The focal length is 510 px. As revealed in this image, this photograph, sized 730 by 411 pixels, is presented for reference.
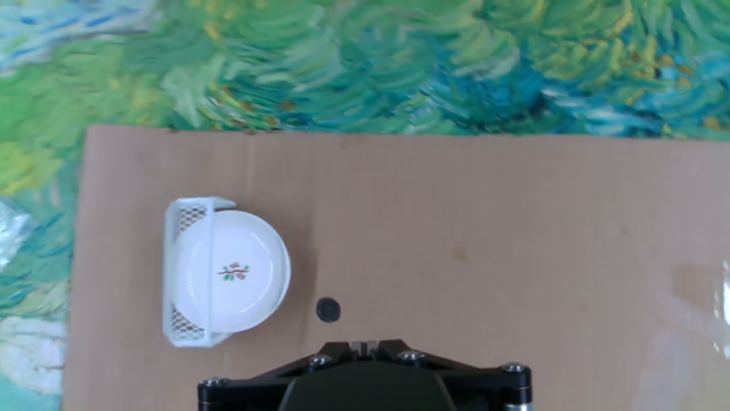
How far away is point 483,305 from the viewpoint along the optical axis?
44.1 centimetres

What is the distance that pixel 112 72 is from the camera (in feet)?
1.592

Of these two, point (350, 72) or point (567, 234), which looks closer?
point (567, 234)

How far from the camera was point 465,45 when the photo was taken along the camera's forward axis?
1.538 feet

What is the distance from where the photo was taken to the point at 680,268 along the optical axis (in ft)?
1.424

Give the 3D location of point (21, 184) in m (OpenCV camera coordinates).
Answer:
(-0.324, -0.027, 0.479)

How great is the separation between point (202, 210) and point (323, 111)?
0.142 metres

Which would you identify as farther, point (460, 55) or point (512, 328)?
point (460, 55)

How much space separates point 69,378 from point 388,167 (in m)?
0.339

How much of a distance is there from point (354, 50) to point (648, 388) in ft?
1.267

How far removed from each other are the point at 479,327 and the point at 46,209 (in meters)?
0.405

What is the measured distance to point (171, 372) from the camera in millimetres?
451

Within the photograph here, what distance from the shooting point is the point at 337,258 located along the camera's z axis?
45.1 centimetres

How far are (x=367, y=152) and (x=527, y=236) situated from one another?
15.8 cm

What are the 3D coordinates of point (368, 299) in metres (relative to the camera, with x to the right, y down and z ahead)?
(-0.001, 0.075, 0.446)

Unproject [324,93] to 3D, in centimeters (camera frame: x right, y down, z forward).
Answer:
(-4.2, -11.0, 47.1)

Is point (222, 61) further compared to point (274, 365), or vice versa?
point (222, 61)

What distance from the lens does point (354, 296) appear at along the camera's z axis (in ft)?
1.468

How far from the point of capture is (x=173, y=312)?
432mm

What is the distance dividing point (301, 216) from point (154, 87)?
0.609ft

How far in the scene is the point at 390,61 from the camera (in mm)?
472
